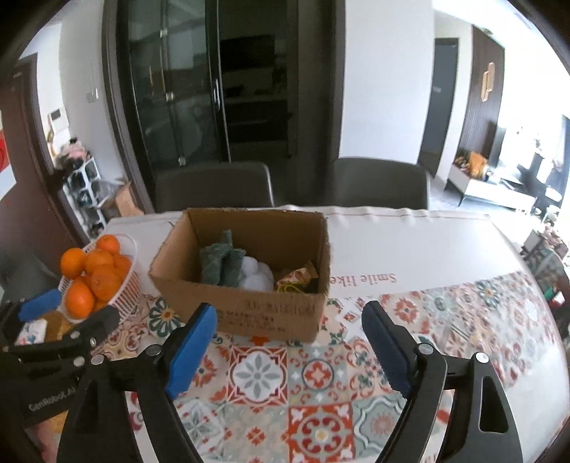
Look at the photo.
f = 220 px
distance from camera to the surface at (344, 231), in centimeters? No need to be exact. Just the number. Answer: 53
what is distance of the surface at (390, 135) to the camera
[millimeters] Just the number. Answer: 1197
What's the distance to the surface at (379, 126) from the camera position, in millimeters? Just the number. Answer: 1161
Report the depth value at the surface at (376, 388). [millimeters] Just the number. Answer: 269
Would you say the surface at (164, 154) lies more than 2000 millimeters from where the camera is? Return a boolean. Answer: False
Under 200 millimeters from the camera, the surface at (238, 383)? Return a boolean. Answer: False
